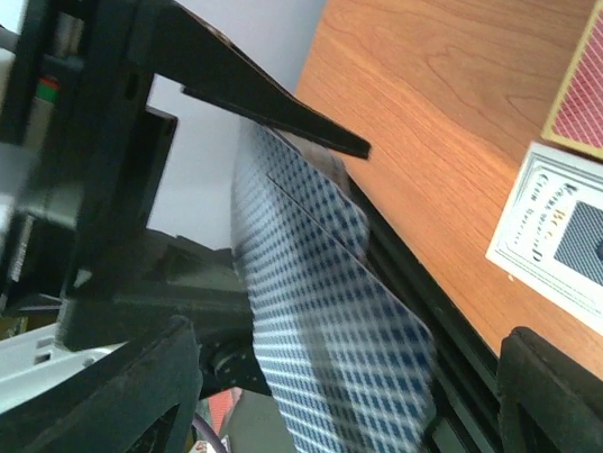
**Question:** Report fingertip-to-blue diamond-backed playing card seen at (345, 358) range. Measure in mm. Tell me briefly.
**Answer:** About 8 millimetres.

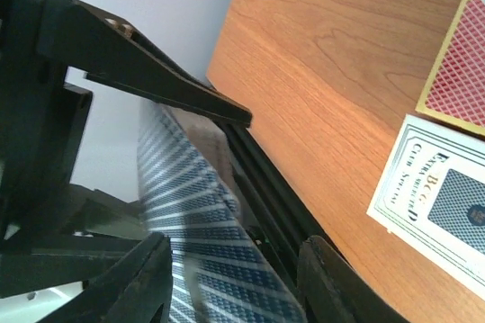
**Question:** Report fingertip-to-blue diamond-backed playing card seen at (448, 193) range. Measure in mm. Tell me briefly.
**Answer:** About 129 millimetres.

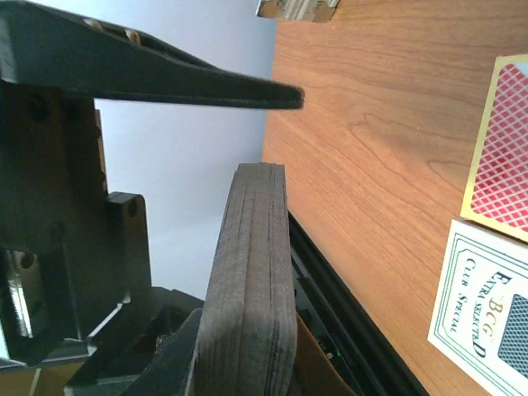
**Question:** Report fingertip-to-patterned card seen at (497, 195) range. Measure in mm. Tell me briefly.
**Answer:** About 112 millimetres.

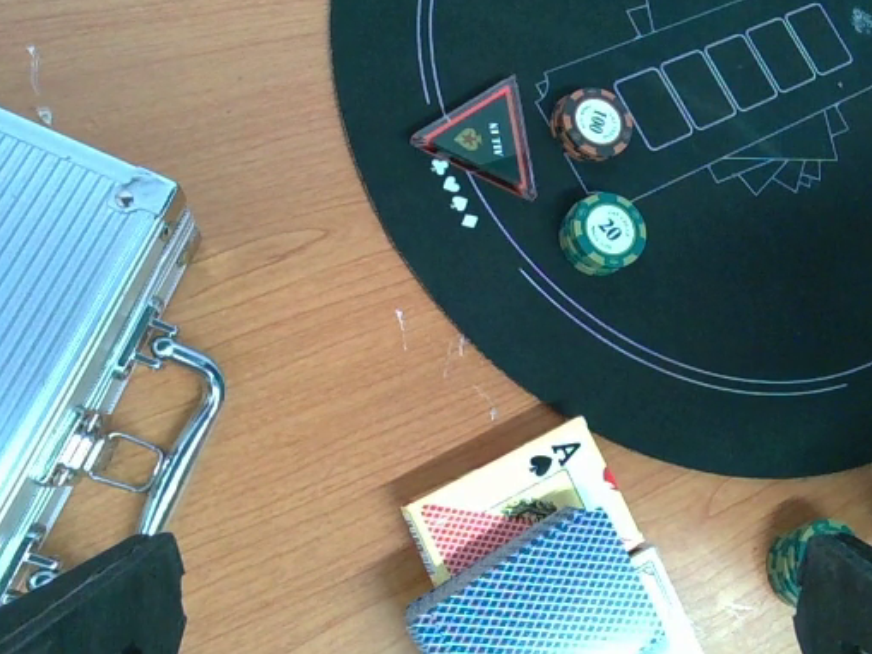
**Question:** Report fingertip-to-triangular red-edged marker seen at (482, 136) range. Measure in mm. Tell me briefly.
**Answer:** About 291 millimetres.

